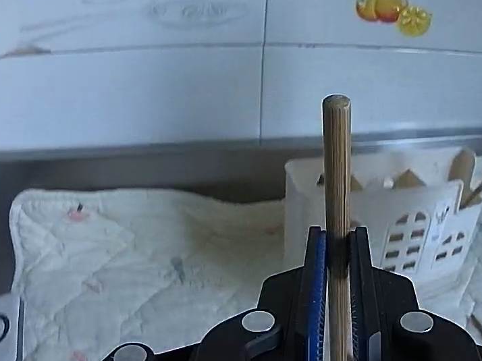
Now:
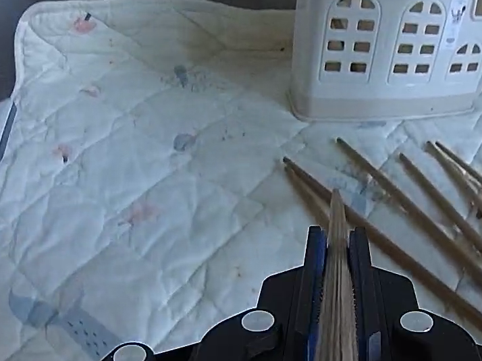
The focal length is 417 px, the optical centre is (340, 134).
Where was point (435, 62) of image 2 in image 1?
[421, 258]
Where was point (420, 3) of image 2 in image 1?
[405, 216]
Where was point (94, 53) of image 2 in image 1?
[90, 241]
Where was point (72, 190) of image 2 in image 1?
out of view
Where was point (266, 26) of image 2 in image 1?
[256, 215]
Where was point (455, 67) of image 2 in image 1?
[440, 256]
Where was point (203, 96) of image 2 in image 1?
[203, 297]
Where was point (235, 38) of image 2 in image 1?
[227, 226]
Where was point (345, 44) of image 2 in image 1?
hidden
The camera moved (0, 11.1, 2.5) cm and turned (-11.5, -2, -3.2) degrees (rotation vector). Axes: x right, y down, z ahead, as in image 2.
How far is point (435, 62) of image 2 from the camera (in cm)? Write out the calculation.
Match in image 1: (421, 258)
Lens distortion: too large to triangulate
Depth by eye ~ 37.2 cm
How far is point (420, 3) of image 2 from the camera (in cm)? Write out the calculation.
Match in image 1: (405, 216)
Lens distortion: too large to triangulate
Depth by eye ~ 33.0 cm
